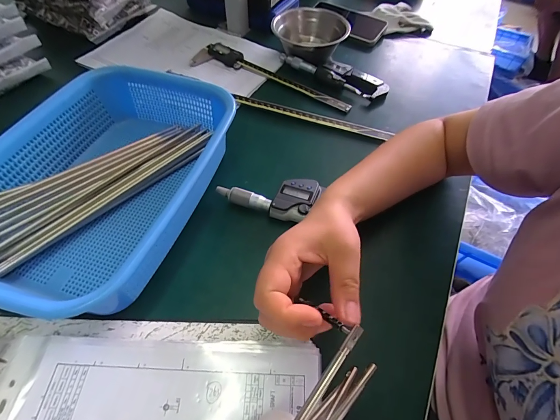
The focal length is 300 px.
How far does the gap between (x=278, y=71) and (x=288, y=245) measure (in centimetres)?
39.6

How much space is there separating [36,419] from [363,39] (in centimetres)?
64.7

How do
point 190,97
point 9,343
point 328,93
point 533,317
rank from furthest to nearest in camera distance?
1. point 328,93
2. point 190,97
3. point 9,343
4. point 533,317

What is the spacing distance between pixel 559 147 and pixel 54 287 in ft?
1.429

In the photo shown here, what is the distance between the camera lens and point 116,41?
515mm

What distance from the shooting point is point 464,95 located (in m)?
0.485

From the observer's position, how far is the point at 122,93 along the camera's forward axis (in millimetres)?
389

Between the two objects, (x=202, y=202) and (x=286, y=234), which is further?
(x=202, y=202)

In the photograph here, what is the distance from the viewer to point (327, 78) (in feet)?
1.548

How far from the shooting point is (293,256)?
21.1 cm

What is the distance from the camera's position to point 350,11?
0.568 meters

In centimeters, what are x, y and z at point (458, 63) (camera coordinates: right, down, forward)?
(31.1, -25.6, 52.6)

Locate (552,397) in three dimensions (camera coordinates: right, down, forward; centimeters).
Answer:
(17.0, 11.7, 18.8)

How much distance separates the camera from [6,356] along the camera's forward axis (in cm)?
25.5

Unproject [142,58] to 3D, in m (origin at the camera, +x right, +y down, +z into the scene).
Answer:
(-0.231, -0.254, 0.505)

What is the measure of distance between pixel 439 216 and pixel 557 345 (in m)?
0.174

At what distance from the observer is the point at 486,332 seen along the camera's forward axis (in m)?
0.246

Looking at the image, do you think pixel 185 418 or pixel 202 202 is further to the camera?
pixel 202 202

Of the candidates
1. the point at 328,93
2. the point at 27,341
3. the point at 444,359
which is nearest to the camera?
the point at 27,341

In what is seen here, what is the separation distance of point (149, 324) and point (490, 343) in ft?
0.942

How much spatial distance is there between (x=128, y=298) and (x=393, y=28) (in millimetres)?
627

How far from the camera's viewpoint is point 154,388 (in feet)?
0.745

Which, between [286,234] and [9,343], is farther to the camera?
[9,343]
